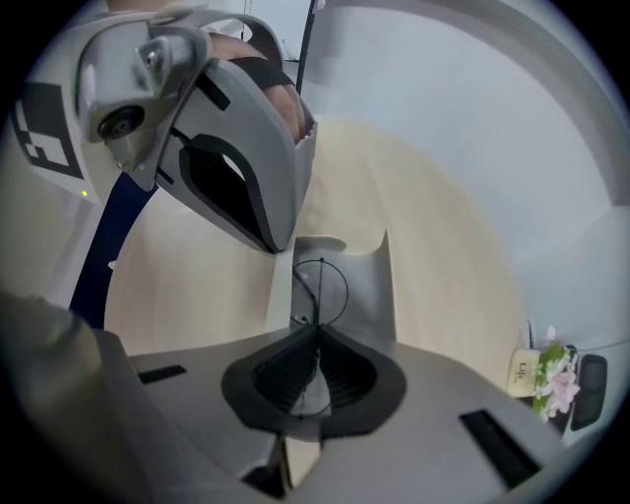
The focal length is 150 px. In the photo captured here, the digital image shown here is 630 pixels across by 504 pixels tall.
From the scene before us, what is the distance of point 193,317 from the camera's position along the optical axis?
0.333 feet

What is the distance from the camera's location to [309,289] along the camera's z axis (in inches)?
5.17

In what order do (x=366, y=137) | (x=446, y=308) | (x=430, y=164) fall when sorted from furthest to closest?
(x=430, y=164), (x=366, y=137), (x=446, y=308)

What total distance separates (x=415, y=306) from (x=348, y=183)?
0.181 m

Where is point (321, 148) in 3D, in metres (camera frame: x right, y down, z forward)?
(0.007, -0.179, 0.224)

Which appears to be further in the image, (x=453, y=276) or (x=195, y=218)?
(x=453, y=276)

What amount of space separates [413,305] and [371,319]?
0.195 feet

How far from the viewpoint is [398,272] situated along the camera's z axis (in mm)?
158

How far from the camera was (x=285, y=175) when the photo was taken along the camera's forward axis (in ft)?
0.198

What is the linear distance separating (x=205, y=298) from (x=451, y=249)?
33.4cm

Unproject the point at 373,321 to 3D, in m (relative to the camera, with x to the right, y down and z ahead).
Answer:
(0.054, 0.067, 0.130)

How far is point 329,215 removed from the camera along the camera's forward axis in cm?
16.9

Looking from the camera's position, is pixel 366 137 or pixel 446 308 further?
pixel 366 137

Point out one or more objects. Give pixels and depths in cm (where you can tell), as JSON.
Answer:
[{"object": "case", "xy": [369, 285], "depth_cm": 14.4}, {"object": "glasses", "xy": [346, 287]}]

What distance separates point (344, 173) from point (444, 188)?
277 mm

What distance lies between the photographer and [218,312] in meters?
0.108

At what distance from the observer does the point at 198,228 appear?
13.1cm

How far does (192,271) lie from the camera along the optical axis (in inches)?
4.54
